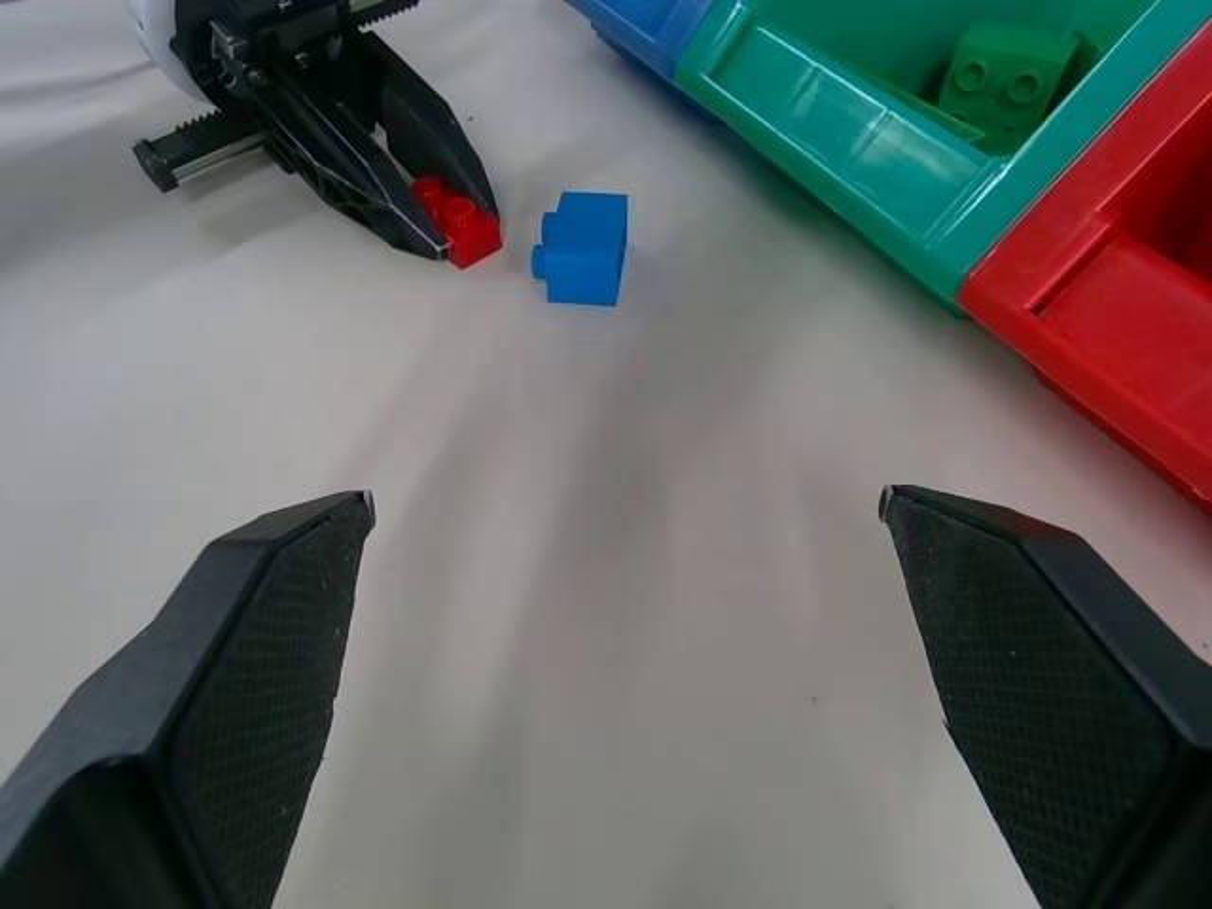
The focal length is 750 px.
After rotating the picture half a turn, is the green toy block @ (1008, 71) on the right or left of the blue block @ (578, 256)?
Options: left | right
left
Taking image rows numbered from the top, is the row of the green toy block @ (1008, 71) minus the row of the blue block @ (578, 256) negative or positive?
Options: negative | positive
negative
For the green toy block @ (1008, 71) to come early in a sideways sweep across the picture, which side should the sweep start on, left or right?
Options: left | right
right
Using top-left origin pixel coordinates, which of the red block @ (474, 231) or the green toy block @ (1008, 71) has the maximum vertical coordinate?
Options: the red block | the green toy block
the red block
